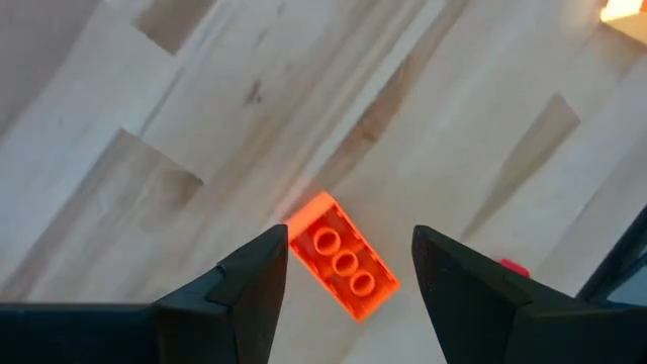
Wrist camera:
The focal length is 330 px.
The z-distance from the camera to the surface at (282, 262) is 9.6 centimeters.
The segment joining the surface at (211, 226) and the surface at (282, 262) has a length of 8.6 centimeters.
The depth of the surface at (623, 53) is 21.5 centimeters.
